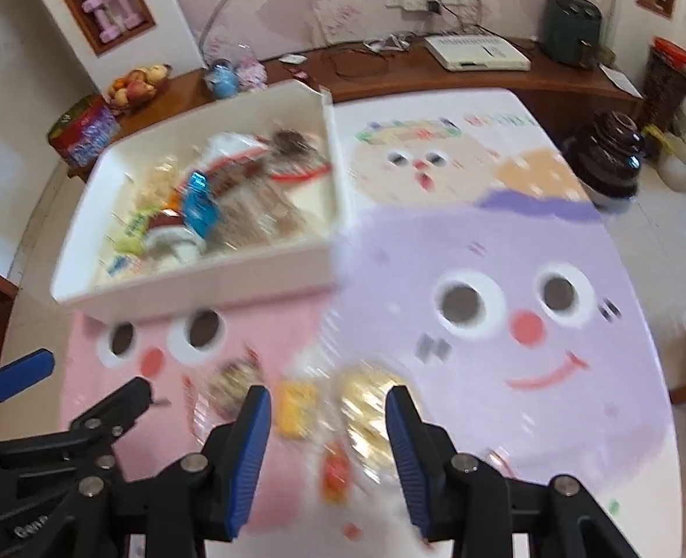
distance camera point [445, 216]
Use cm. 34.4
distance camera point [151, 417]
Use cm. 28.4
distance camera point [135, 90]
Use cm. 90.5
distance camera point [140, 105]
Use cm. 97.2
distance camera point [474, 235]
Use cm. 32.8
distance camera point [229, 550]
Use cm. 21.7
